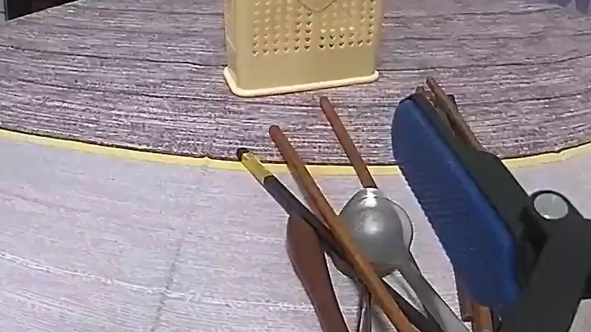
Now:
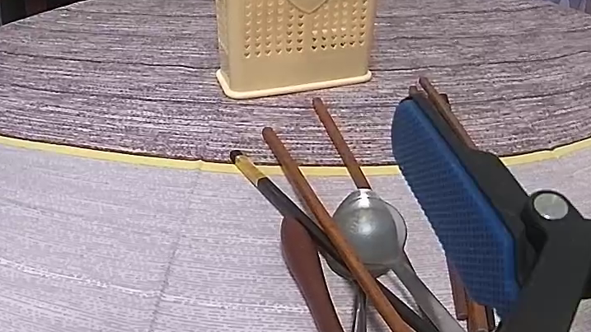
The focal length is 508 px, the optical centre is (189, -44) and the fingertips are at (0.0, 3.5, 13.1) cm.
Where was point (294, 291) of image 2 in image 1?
[299, 289]
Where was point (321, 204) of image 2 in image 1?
[327, 203]
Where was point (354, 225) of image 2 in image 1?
[360, 224]
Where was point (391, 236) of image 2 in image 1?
[397, 235]
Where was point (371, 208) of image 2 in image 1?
[377, 208]
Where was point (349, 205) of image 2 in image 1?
[356, 204]
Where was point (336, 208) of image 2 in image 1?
[342, 206]
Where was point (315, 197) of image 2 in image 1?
[321, 196]
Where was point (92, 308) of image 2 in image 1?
[96, 304]
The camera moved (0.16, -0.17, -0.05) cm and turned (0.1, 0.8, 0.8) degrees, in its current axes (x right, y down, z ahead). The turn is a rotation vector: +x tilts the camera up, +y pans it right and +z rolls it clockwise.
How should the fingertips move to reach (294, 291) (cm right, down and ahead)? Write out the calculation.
In image 1: (299, 289)
Lens distortion: too large to triangulate
Estimated depth ≈ 19.1 cm
Right of the camera ≈ 4.7 cm
Down from the camera ≈ 15.3 cm
From the fingertips = (right, down, depth) - fingertips = (4.7, 15.3, 19.1) - (0.0, 3.5, 13.1) = (4.7, 11.8, 6.0) cm
If I closed now, would that point be between the fingertips? no
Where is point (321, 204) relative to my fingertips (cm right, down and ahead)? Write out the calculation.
In image 1: (327, 203)
Lens distortion: too large to triangulate
Estimated depth ≈ 23.9 cm
Right of the camera ≈ 6.9 cm
Down from the camera ≈ 13.1 cm
From the fingertips = (right, down, depth) - fingertips = (6.9, 13.1, 23.9) - (0.0, 3.5, 13.1) = (6.9, 9.6, 10.8) cm
If I closed now, would that point be between the fingertips? no
